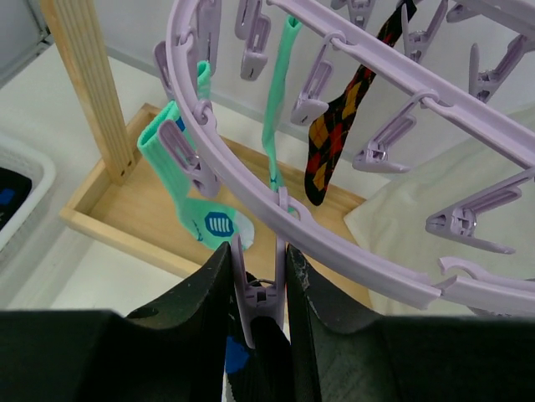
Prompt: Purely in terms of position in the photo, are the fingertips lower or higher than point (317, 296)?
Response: Higher

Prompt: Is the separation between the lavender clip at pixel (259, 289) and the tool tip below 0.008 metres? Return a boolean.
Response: False

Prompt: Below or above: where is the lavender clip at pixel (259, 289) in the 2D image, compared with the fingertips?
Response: Below

